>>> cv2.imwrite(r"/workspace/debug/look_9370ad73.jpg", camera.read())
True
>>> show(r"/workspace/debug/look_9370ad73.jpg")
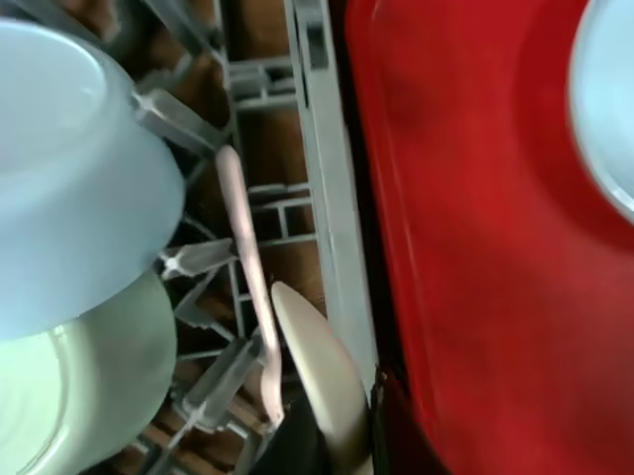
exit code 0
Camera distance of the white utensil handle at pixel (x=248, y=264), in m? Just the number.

0.206

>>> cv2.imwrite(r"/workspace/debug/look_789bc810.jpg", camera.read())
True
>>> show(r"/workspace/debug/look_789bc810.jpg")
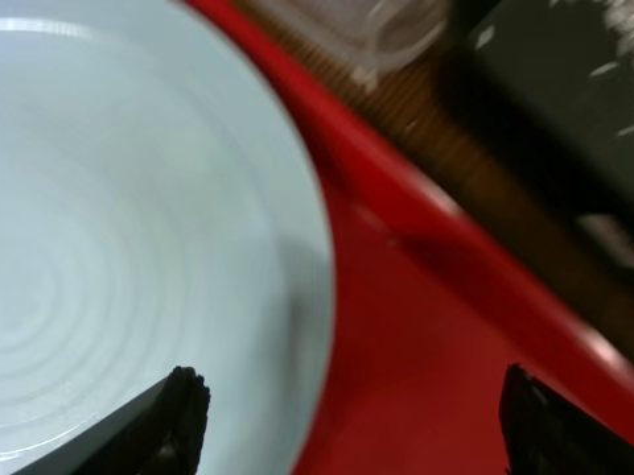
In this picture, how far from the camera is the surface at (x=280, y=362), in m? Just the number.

0.122

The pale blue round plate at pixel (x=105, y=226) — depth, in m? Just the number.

0.124

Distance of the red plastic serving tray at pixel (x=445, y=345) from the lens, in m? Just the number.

0.126

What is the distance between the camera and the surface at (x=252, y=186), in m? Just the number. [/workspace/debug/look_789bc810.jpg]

0.126

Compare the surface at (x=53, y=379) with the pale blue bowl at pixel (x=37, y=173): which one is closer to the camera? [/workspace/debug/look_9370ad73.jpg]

pale blue bowl at pixel (x=37, y=173)

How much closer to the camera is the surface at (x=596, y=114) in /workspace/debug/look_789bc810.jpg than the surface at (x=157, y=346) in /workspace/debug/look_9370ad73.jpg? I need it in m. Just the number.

0.045

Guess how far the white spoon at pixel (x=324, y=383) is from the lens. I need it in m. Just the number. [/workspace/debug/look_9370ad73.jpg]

0.077

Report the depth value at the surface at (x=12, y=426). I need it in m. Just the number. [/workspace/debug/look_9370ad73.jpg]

0.148

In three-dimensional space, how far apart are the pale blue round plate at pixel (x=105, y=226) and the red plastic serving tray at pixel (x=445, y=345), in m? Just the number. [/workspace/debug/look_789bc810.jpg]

0.103

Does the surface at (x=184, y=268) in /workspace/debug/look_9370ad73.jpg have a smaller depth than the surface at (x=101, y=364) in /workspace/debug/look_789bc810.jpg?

Nope.

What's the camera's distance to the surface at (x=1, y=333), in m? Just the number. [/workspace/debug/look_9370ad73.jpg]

0.138

